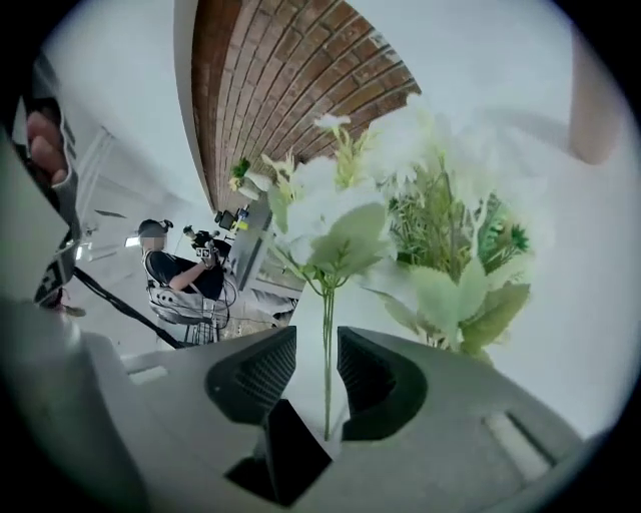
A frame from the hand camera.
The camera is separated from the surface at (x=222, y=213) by 3.47m.
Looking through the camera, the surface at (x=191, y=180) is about 1.47m away.
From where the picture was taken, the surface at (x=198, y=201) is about 2.76m away.
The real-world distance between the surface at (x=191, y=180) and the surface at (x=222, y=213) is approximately 2.17m.
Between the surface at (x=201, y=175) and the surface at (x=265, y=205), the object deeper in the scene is the surface at (x=201, y=175).
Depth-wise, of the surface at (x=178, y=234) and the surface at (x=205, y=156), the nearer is the surface at (x=205, y=156).
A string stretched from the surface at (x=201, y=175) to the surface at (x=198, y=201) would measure 1.95m.
